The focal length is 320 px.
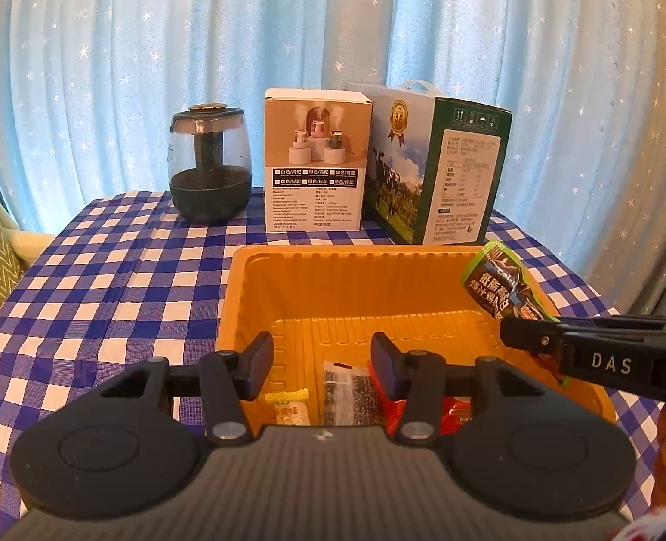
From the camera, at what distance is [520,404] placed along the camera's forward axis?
0.063 metres

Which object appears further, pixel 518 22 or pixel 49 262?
pixel 518 22

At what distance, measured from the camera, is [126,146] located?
667 millimetres

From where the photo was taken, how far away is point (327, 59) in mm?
507

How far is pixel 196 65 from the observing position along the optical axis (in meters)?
0.549

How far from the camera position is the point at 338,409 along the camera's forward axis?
0.673ft

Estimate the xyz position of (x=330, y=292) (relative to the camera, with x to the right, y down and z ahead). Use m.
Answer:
(-0.002, 0.020, 0.291)

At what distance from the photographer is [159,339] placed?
25.9 cm

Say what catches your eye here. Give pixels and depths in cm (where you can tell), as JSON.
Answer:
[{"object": "green carton", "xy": [440, 169], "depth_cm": 34.6}, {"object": "orange plastic tray", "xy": [354, 252], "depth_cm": 27.9}, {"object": "red packet", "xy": [455, 412], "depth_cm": 18.8}, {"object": "white product box", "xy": [317, 161], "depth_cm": 39.5}, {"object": "yellow packet", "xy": [289, 408], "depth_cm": 21.3}, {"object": "clear black-speckled packet", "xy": [349, 393]}]

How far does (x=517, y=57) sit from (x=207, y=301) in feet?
2.674

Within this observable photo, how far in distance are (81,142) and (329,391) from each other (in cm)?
90.4

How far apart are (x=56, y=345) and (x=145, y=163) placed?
631 mm

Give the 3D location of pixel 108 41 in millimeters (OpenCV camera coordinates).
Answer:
(-549, -561, 486)

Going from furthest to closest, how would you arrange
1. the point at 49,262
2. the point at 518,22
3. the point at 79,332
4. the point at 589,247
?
the point at 589,247
the point at 518,22
the point at 49,262
the point at 79,332

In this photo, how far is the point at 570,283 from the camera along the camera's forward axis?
1.258ft

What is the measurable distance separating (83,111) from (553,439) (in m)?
0.986

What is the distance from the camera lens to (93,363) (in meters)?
0.223

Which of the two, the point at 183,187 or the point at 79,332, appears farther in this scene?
the point at 183,187
